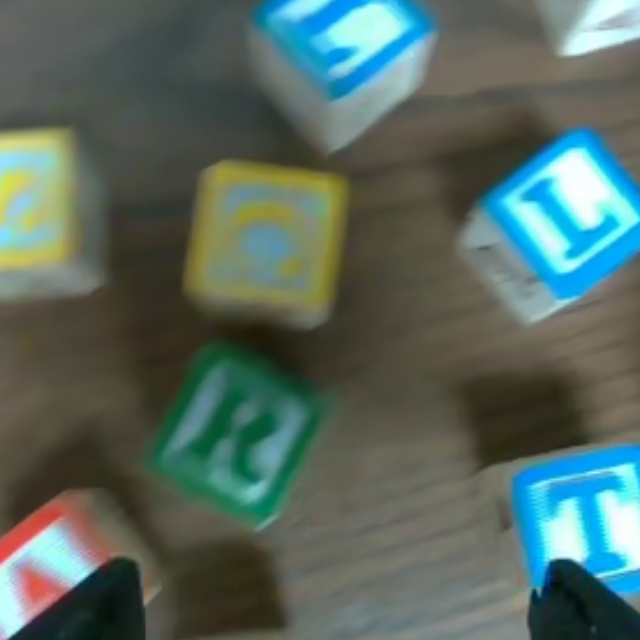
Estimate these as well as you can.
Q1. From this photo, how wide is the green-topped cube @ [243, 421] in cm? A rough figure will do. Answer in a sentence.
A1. That'd be about 3 cm.

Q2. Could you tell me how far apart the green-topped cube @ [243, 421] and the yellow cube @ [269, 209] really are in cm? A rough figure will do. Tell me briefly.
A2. Around 5 cm.

